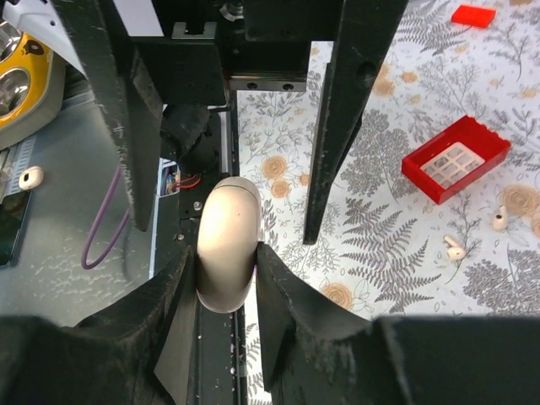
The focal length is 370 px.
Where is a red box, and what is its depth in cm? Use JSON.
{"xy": [467, 149], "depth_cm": 45.7}
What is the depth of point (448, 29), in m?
0.553
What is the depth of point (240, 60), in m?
0.187
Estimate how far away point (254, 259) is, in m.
0.141
